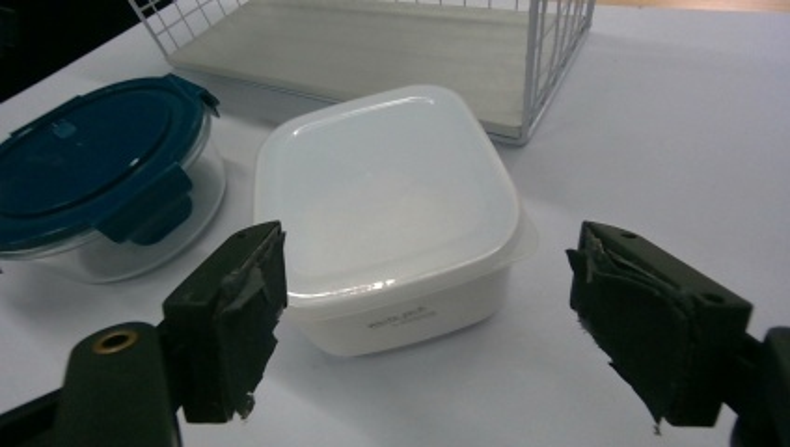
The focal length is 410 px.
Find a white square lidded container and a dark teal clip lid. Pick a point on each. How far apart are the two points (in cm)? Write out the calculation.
White square lidded container: pixel (392, 196), depth ≈ 17.6 cm
Dark teal clip lid: pixel (88, 155), depth ≈ 23.8 cm
Difference in the image plane ≈ 18.3 cm
Depth difference = 23.8 − 17.6 = 6.2 cm
Distance = √(difference in the image plane² + depth difference²) = √(18.3² + 6.2²) = 19.3 cm
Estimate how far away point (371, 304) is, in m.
0.153
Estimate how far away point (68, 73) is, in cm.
48.6
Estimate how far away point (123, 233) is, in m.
0.210
